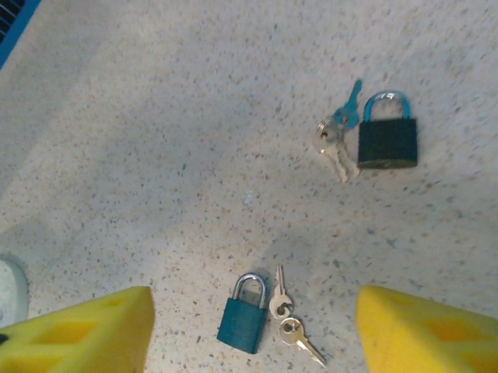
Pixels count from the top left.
<question>To reach the teal padlock @ x=242, y=315, does the black padlock @ x=388, y=141 need to go left or right, judging by the image?
A) left
B) right</question>
<answer>A</answer>
<question>robot gripper, reach the teal padlock @ x=242, y=315: which vertical image direction?
A) up
B) down</question>
<answer>B</answer>
<question>In the image, does the black padlock @ x=388, y=141 appear up or down from the teal padlock @ x=242, y=315?
A) up
B) down</question>
<answer>A</answer>
<question>Moving forward 200 mm, would the gripper's fingertips stop short of the black padlock @ x=388, y=141?
A) No
B) Yes</question>
<answer>A</answer>
